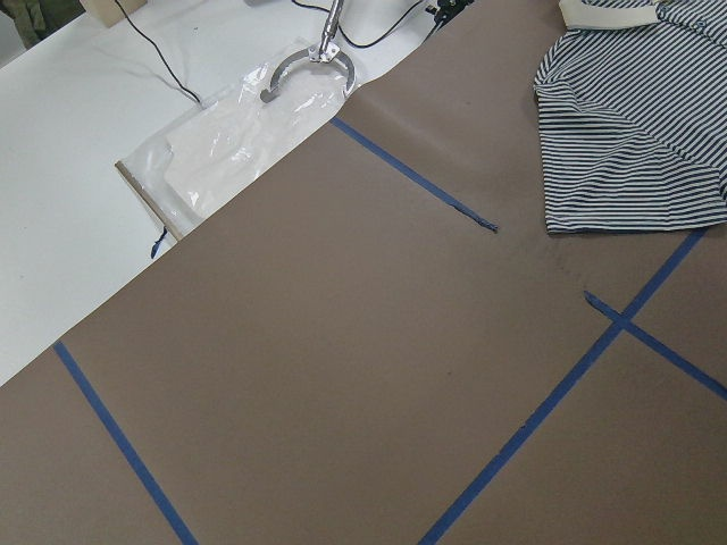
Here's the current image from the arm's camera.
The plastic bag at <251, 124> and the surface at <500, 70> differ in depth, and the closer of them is the surface at <500, 70>.
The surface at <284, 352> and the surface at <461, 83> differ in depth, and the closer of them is the surface at <284, 352>.
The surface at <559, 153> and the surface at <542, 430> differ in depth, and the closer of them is the surface at <542, 430>.
